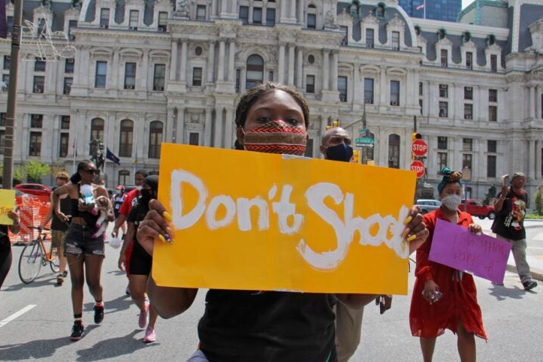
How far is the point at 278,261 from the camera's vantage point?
5.58 feet

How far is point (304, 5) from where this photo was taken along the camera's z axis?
46.6m

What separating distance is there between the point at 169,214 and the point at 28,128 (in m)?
53.0

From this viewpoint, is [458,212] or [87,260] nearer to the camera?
[458,212]

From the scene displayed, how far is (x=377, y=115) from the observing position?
4915 centimetres

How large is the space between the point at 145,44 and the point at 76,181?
44.7 meters

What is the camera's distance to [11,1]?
50.0 m

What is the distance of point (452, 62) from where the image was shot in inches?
2182

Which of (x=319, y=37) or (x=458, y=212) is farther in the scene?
(x=319, y=37)

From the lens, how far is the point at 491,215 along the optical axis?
3701 centimetres

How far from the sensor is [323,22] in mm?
46760

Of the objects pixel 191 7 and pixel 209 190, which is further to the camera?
pixel 191 7

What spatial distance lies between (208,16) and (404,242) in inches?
1873

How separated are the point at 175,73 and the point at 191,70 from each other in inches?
65.8

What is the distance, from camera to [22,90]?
156ft

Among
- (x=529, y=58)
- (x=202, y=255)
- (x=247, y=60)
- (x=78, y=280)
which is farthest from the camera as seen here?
(x=529, y=58)

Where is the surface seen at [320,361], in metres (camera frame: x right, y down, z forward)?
(0.20, 0.73, 1.69)

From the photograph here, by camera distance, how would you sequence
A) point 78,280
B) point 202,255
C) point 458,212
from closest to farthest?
point 202,255
point 458,212
point 78,280

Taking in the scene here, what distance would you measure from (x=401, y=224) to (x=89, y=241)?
15.1 ft

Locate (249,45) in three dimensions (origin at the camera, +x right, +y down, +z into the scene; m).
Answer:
(-2.30, -14.24, 44.54)

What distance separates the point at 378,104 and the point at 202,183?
50.4 meters

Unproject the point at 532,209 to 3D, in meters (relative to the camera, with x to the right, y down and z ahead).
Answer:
(28.02, 3.03, 45.77)

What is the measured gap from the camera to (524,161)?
5296cm
